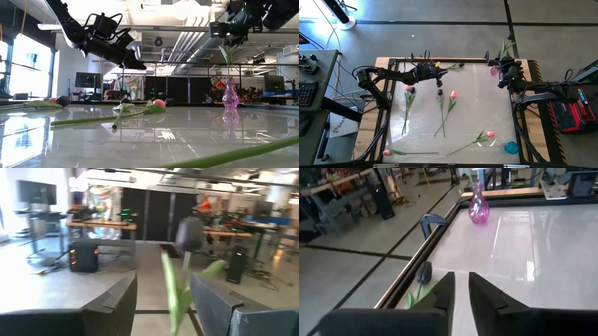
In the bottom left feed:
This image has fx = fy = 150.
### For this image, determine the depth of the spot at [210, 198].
About 4.72 m.

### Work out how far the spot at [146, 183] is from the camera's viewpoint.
About 4.51 m.

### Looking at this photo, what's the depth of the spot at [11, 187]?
About 3.99 m.

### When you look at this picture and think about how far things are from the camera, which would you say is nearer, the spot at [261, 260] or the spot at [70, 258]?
The spot at [70, 258].

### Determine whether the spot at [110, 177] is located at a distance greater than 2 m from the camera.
Yep.

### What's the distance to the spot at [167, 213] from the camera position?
About 4.63 m.

